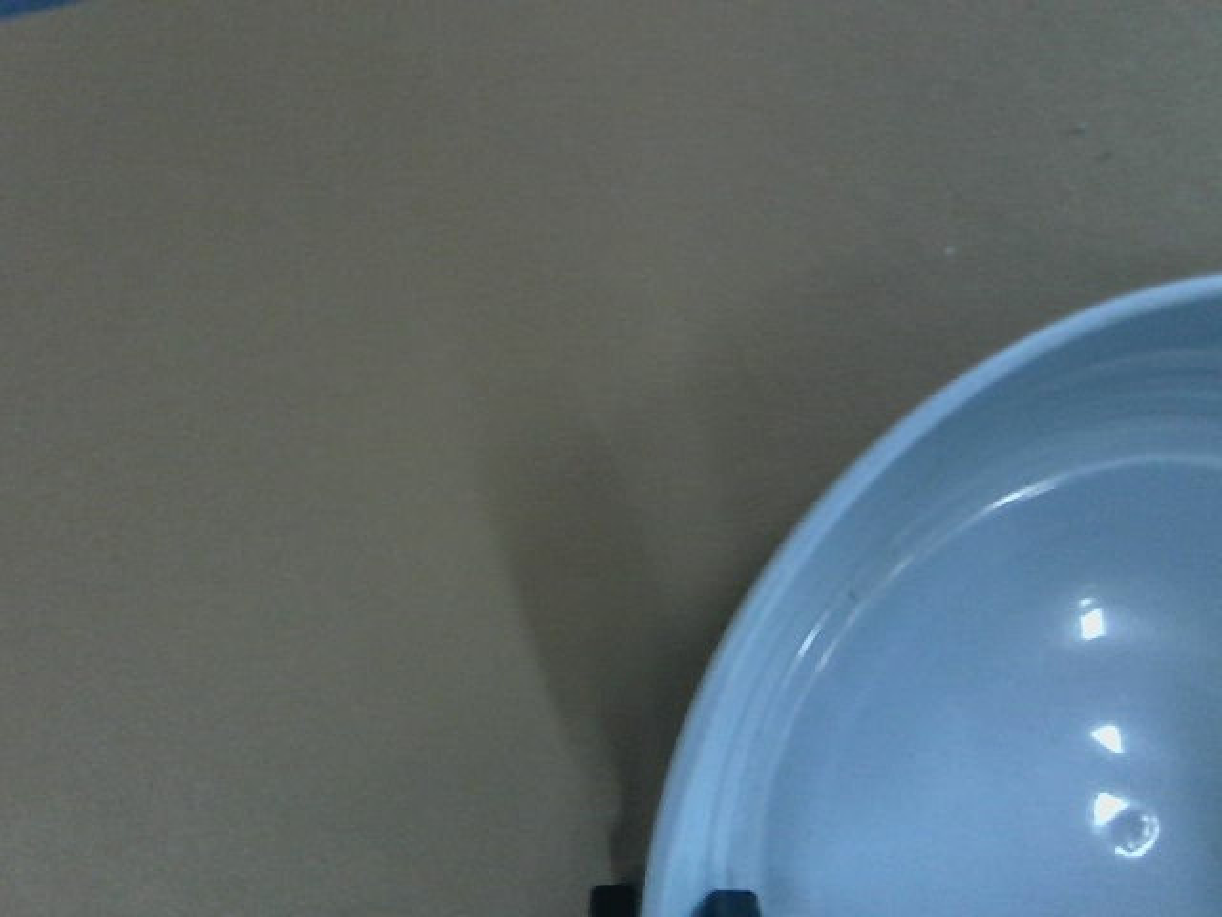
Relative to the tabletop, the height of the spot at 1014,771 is 0.02 m.
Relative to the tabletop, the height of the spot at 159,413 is 0.00 m.
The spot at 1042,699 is 0.02 m above the tabletop.
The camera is 0.17 m above the tabletop.
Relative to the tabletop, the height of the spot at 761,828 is 0.02 m.
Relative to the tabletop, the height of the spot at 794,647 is 0.02 m.
